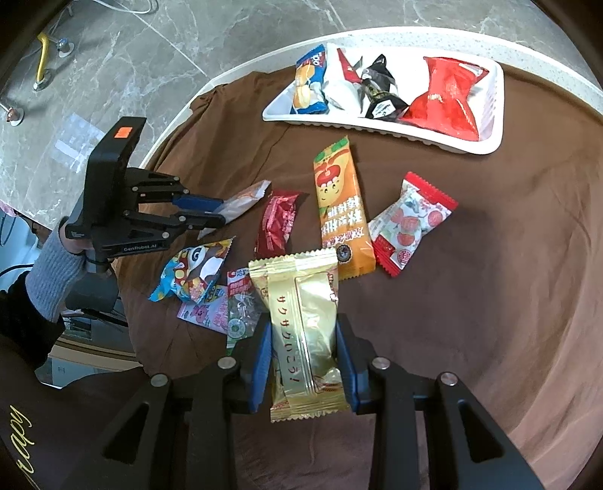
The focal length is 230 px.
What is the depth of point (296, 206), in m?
0.212
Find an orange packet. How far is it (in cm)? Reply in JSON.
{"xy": [344, 230], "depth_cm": 16.8}
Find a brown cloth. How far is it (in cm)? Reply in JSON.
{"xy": [495, 300], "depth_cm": 10.9}
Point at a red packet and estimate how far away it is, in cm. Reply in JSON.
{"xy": [279, 213], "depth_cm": 20.4}
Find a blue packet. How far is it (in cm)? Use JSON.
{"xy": [308, 99], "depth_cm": 23.7}
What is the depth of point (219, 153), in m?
0.342
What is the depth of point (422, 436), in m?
0.099
